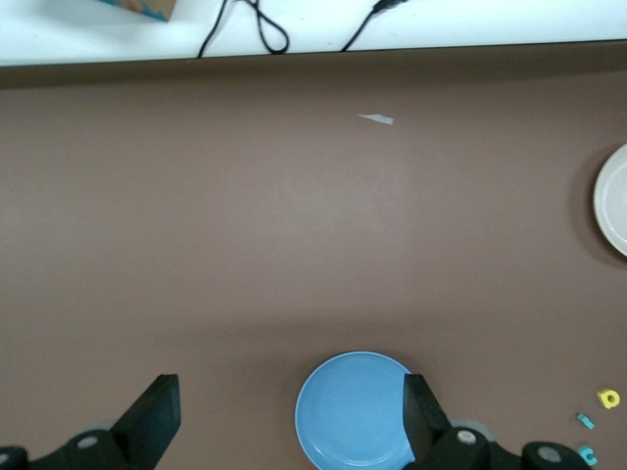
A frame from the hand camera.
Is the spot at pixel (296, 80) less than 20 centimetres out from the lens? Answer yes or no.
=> no
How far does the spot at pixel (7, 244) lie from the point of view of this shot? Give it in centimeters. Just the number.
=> 60.5
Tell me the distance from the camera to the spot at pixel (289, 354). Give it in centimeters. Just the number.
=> 58.8
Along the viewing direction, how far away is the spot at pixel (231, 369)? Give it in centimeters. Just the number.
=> 59.0
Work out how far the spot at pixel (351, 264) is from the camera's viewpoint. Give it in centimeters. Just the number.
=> 58.9
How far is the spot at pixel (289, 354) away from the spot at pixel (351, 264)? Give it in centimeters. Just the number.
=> 16.9
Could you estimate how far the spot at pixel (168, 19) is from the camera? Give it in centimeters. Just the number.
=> 60.4
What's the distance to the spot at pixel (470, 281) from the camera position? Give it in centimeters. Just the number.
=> 58.3
